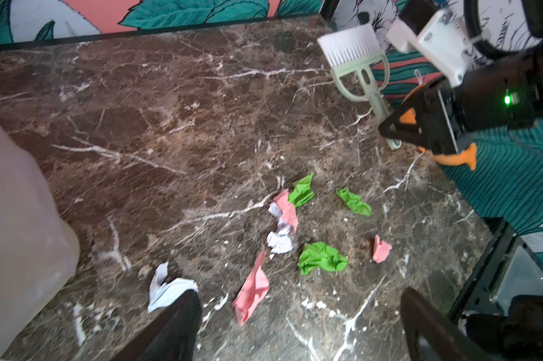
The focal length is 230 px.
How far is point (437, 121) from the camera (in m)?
0.215
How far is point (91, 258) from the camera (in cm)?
27.0
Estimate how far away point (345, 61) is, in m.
0.284
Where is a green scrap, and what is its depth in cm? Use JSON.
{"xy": [319, 255], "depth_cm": 34.0}
